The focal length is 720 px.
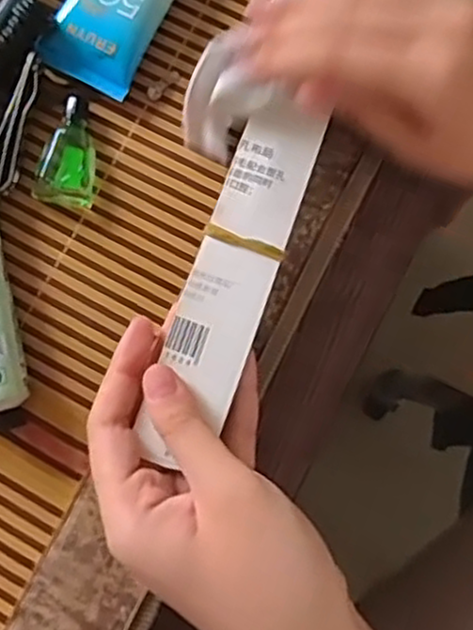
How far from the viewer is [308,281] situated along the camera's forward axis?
336mm

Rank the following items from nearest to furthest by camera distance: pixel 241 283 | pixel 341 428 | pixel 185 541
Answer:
1. pixel 185 541
2. pixel 241 283
3. pixel 341 428

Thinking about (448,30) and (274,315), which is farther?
(274,315)

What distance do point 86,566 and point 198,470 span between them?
7.9cm

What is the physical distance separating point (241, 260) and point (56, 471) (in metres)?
0.123

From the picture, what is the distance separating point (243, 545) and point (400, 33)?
0.208m

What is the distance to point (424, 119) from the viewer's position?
0.306 m

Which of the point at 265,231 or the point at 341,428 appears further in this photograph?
the point at 341,428

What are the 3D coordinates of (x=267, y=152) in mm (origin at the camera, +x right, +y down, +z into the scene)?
(14, -73, 320)

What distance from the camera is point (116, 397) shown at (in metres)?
0.297

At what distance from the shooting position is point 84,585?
31.9 cm

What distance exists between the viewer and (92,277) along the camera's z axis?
33.0 cm

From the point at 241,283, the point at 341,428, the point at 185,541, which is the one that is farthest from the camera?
the point at 341,428

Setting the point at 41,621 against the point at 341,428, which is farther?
the point at 341,428

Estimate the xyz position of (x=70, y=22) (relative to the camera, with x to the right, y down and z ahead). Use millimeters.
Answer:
(-78, -138, 320)

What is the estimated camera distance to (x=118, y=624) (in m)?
0.318

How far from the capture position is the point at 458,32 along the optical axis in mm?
293

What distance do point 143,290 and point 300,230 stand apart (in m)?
0.077

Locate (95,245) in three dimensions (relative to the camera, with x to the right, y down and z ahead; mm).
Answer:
(-66, -32, 331)

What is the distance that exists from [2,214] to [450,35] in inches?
8.33

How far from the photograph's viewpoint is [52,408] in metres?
0.323

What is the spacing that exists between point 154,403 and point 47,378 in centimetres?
5.9

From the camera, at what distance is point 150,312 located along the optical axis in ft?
1.086
